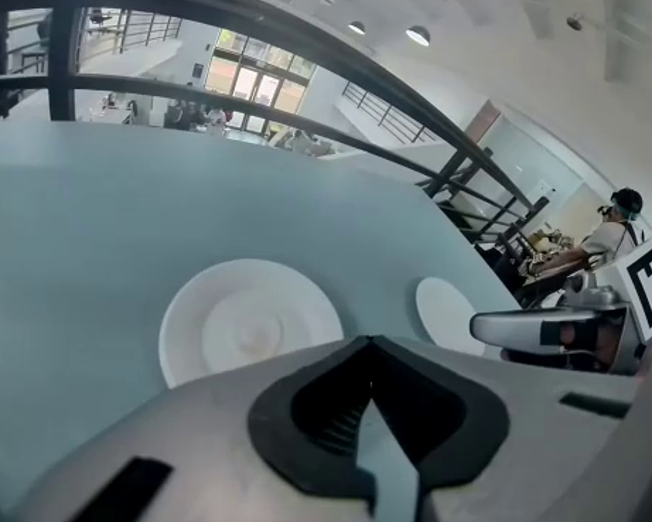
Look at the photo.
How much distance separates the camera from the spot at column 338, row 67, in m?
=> 0.398 m
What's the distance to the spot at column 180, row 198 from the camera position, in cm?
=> 26.2 cm
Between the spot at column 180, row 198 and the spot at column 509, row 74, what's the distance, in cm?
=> 529.1 cm
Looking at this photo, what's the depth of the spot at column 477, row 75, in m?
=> 2.738 m
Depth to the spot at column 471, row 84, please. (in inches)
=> 114.0 in
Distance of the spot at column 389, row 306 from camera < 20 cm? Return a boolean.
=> false
